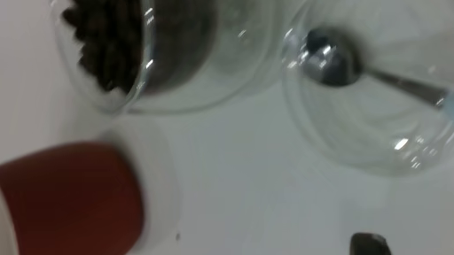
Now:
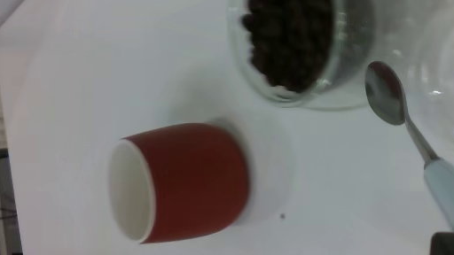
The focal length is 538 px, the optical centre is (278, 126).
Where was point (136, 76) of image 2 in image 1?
[25, 95]
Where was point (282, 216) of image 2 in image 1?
[177, 236]
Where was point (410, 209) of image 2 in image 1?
[298, 216]
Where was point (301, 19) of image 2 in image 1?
[123, 5]
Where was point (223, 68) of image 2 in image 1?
hidden
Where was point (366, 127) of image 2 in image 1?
[244, 126]
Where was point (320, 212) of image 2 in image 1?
[213, 228]
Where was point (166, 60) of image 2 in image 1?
[49, 74]
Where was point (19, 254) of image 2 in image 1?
out of view
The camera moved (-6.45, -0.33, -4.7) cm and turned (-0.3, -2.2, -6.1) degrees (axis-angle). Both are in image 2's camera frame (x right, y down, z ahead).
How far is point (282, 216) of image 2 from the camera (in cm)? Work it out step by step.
Same point in image 1: (177, 236)
Lens distortion: small
Corrected for the turn = (177, 236) rotated by (0.3, 2.2, 6.1) degrees = (187, 222)
Disparity in x = 187 - 282 = -95 px
Pixels from centre = 187 - 278 = -91 px
Depth = (focal length * move right - pixels from centre * move ahead) / disparity = (538 * (-6.45) - (-91) * (-4.7)) / (-95) = (-3470.1 - 427.7) / (-95) = -3897.8 / (-95) = 41.0 cm
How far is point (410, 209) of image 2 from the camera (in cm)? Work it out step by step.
Same point in image 1: (298, 216)
Lens distortion: small
Corrected for the turn = (298, 216) rotated by (0.3, 2.2, 6.1) degrees = (309, 216)
Disparity in x = 309 - 410 = -101 px
Pixels from centre = 309 - 278 = 31 px
Depth = (focal length * move right - pixels from centre * move ahead) / disparity = (538 * (-6.45) - 31 * (-4.7)) / (-101) = (-3470.1 - (-145.7)) / (-101) = -3324.4 / (-101) = 32.9 cm
